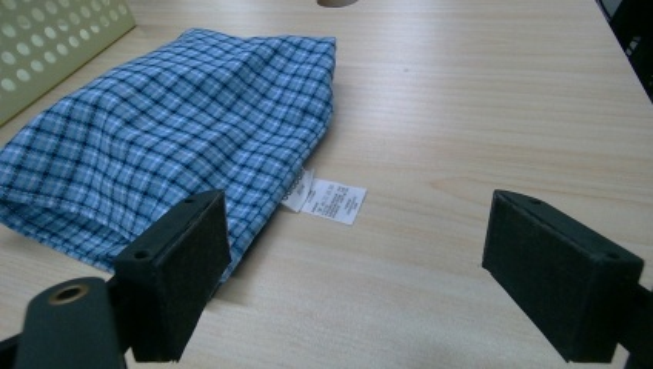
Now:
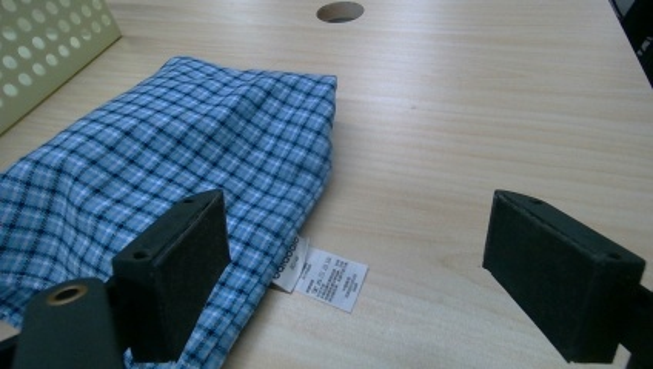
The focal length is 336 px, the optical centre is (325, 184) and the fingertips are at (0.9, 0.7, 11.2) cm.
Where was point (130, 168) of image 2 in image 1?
[155, 107]
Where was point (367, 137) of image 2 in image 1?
[363, 94]
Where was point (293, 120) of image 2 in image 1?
[298, 73]
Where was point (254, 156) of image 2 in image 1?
[264, 103]
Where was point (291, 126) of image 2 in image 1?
[296, 78]
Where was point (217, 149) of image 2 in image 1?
[231, 96]
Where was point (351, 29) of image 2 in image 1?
[349, 12]
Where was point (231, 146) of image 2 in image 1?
[243, 94]
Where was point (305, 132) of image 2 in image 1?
[309, 82]
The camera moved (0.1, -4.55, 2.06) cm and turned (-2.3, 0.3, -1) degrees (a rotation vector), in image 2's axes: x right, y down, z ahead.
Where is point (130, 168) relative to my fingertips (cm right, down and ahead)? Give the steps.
Match in image 1: (155, 107)
Lens distortion: small
Without the rotation = (155, 107) rotated by (2.3, -0.3, 1) degrees = (153, 89)
Shift in y = 89 − 168 = -79 px
Pixels from centre = 89 − 184 = -95 px
Depth = (focal length × move down − pixels from centre × move ahead) / shift = (336 × (-4.55) − (-95) × 2.06) / (-79) = (-1528.8 − (-195.7)) / (-79) = -1333.1 / (-79) = 16.9 cm
Right of the camera ≈ -10.0 cm
Down from the camera ≈ -0.8 cm
Offset = (right, down, depth) − fingertips = (-10.0, -0.8, 16.9) − (0.9, 0.7, 11.2) = (-10.9, -1.5, 5.7) cm
Is that point where the fingertips would close? no
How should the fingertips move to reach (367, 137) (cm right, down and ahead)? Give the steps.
Match in image 1: (363, 94)
Lens distortion: small
Without the rotation = (363, 94) rotated by (2.3, -0.3, 1) degrees = (363, 80)
Shift in y = 80 − 137 = -57 px
Pixels from centre = 80 − 184 = -104 px
Depth = (focal length × move down − pixels from centre × move ahead) / shift = (336 × (-4.55) − (-104) × 2.06) / (-57) = (-1528.8 − (-214.24)) / (-57) = -1314.56 / (-57) = 23.1 cm
Right of the camera = (x − centre x) × depth / focal length = (367 − 325) × 23.1 / 336 = 2.9 cm
Down from the camera = (y − centre y) × depth / focal length = (137 − 184) × 23.1 / 336 = -3.2 cm
Offset = (right, down, depth) − fingertips = (2.9, -3.2, 23.1) − (0.9, 0.7, 11.2) = (2.0, -3.9, 11.9) cm
Is that point where the fingertips would close? no
